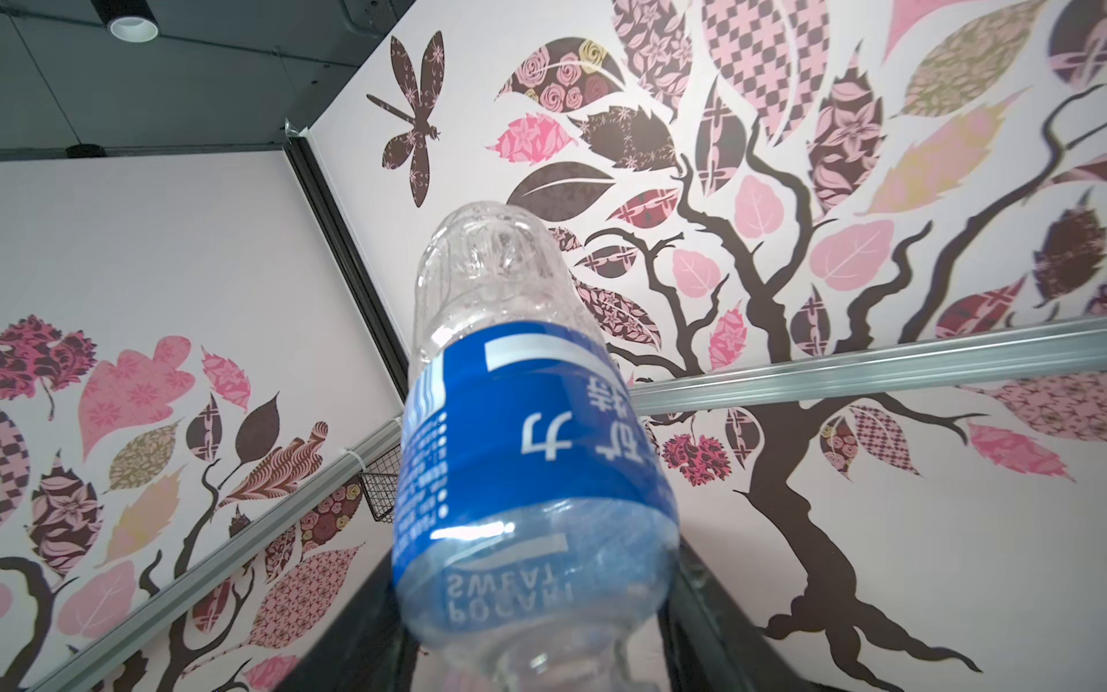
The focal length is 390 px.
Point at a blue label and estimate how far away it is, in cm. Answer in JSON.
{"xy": [524, 431], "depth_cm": 7.2}
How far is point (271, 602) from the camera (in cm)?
54.2
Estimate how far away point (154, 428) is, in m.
0.481
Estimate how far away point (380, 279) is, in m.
0.706
